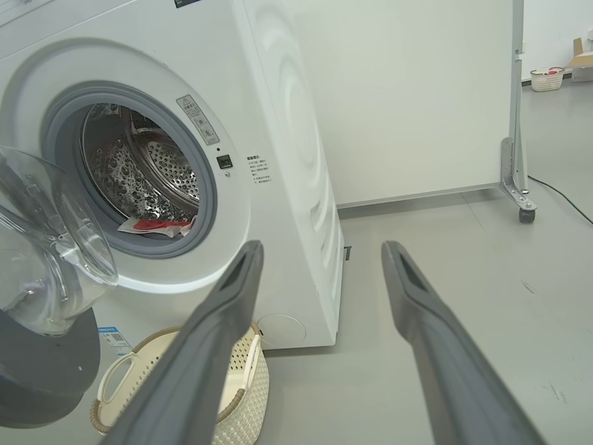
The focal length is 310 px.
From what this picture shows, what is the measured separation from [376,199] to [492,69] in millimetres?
522

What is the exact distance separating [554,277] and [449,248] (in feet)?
0.845

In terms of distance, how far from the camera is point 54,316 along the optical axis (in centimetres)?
37.2

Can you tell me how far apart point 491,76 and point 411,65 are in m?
0.246

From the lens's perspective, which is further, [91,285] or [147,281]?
[147,281]

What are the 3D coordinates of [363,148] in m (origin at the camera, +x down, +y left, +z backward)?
(-0.254, -0.230, -1.055)

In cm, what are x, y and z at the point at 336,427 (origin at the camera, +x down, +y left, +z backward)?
(34.3, -6.7, -47.8)

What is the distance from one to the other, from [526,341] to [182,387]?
25.98 inches

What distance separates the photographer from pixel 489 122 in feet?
3.131

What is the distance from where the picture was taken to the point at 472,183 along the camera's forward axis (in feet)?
3.388

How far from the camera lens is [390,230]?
102.7cm

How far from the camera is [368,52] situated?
94.5 centimetres

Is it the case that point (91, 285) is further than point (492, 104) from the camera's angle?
No

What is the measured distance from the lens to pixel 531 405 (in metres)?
0.413

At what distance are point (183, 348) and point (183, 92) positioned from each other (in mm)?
457

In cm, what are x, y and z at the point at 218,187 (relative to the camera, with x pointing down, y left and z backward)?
(-5.9, 13.2, -53.0)

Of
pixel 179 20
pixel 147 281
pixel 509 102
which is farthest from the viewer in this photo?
pixel 509 102

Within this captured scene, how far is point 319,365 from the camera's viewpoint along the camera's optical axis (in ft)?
1.997

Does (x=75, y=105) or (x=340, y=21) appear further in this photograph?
(x=340, y=21)

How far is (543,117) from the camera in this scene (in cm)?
173.5

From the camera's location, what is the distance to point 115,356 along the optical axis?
2.708 ft

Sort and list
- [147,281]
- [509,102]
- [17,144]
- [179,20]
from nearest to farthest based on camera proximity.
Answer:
[179,20], [17,144], [147,281], [509,102]

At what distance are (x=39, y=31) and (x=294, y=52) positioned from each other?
1.505ft
